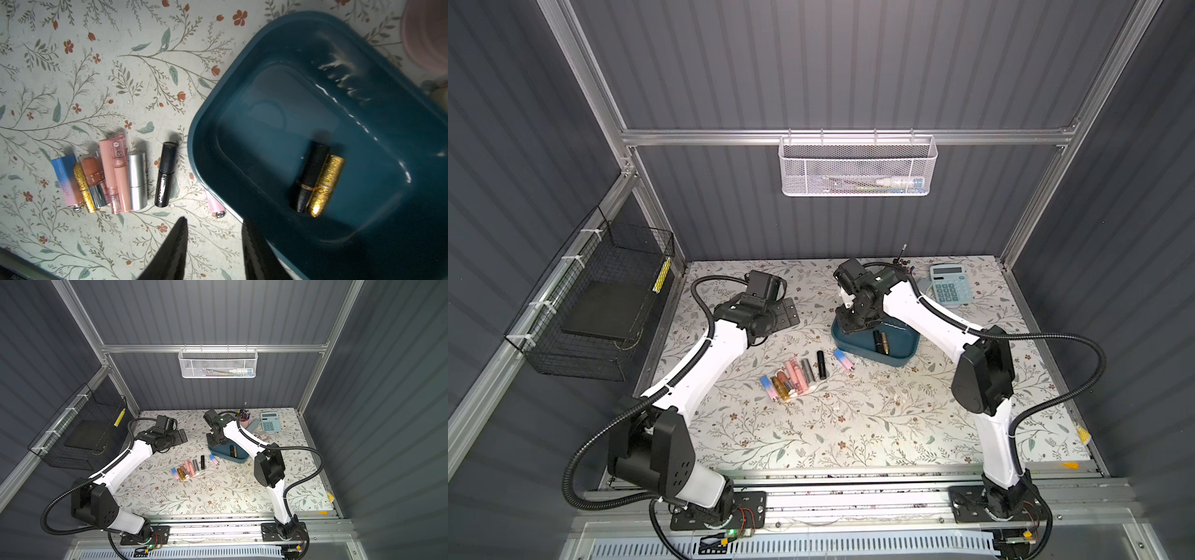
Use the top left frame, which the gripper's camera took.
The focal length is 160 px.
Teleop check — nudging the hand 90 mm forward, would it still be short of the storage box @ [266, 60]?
yes
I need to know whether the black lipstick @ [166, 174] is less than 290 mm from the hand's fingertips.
yes
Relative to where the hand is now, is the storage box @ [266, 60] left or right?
right
